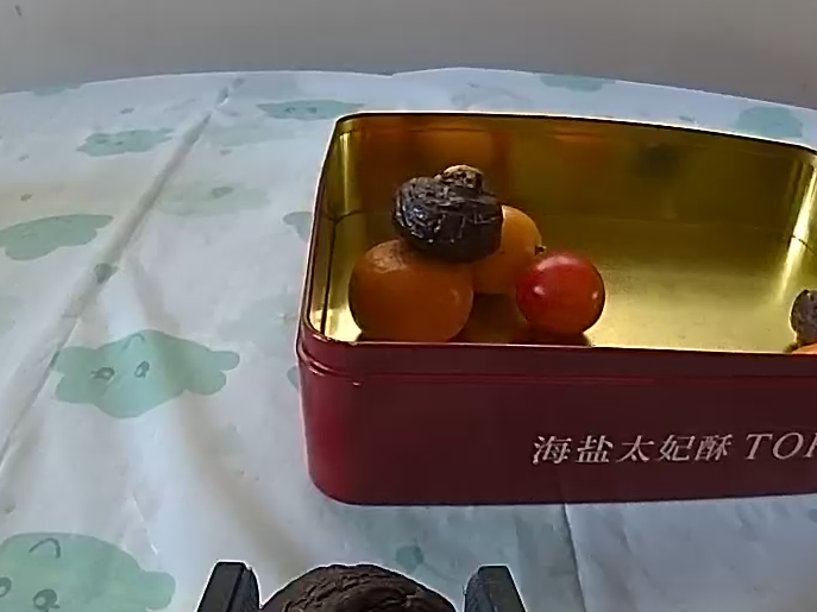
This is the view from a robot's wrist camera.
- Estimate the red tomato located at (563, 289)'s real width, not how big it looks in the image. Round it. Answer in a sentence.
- The span of the red tomato located at (563, 289) from edge to edge is 1 inch.
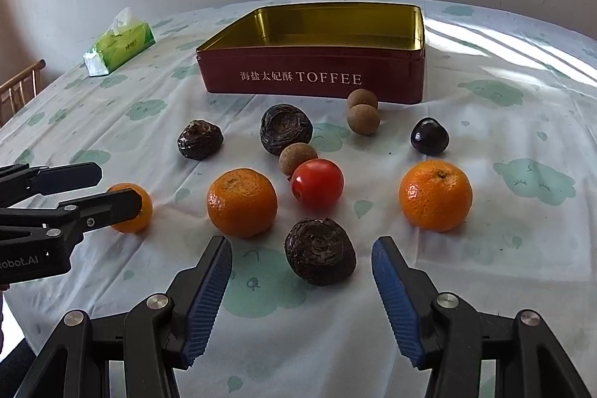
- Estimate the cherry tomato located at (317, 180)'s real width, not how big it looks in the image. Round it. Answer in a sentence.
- The span of the cherry tomato located at (317, 180) from edge to edge is 1 inch.
